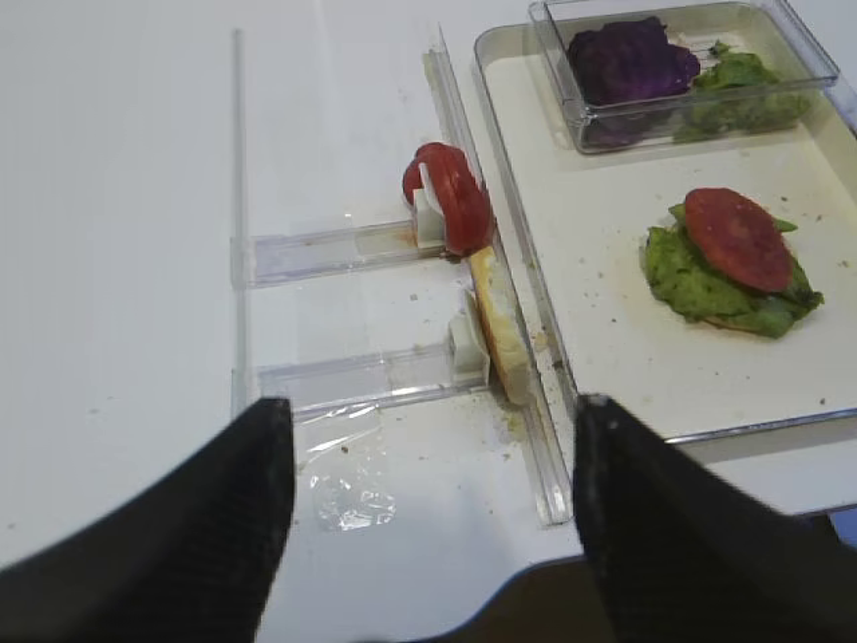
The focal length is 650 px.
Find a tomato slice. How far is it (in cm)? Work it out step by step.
Location: (733, 231)
Edge pixels: (686, 205), (791, 271)
Apparent size = sqrt((791 - 686)**2 + (271 - 205)**2) = 124 px
Actual size ~ 7.5 cm
Depth = focal length * actual size / apparent size = 650 * 7.5 / 124 = 39.3 cm
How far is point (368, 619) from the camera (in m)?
0.33
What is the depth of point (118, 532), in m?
0.07
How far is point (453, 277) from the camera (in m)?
0.44
